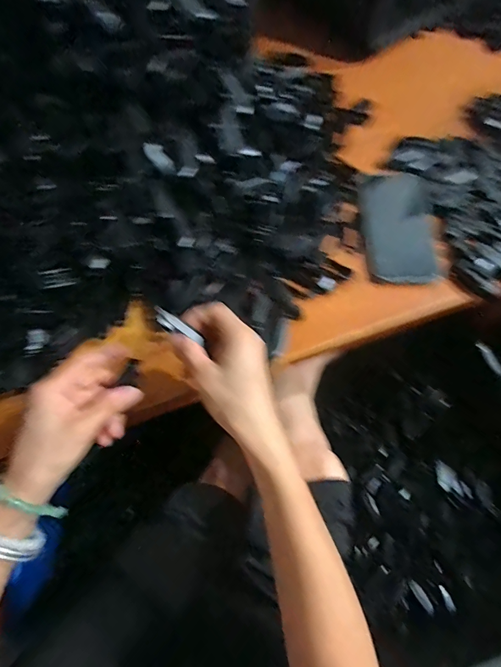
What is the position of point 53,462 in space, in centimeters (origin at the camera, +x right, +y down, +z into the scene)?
(-14.7, 9.6, 27.7)

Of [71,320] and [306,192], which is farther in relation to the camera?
[306,192]

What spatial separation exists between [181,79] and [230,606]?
59.6 cm

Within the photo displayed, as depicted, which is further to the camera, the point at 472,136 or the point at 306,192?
the point at 472,136

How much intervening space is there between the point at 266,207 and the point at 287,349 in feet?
0.532

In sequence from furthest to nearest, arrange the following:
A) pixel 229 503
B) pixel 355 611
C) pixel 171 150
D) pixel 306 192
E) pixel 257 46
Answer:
1. pixel 257 46
2. pixel 229 503
3. pixel 306 192
4. pixel 171 150
5. pixel 355 611

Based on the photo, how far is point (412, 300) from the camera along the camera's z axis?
16.37 inches

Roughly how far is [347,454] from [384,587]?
236 millimetres

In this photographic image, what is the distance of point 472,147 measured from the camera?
1.686 feet

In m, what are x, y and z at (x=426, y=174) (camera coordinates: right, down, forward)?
(0.231, -0.209, 0.486)

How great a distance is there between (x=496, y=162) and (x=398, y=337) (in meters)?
0.351

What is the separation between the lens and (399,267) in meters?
0.429

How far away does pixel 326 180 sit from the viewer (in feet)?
1.531

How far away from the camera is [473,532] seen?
659mm

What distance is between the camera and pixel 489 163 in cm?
49.7

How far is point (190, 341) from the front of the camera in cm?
30.3

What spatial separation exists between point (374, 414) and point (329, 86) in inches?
22.65

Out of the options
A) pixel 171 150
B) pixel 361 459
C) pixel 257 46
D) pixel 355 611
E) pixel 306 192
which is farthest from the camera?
pixel 361 459

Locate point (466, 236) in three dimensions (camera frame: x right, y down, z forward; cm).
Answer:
(25.8, -11.6, 44.3)

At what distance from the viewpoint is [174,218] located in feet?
1.242

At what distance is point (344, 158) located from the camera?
0.500 metres

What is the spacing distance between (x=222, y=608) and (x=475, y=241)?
0.529m
